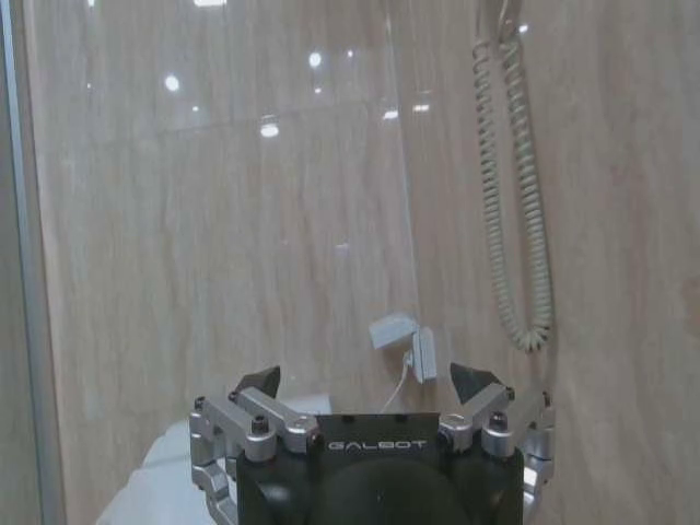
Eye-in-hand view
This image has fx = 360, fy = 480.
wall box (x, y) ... (427,356)
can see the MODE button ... no
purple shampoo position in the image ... not in the image
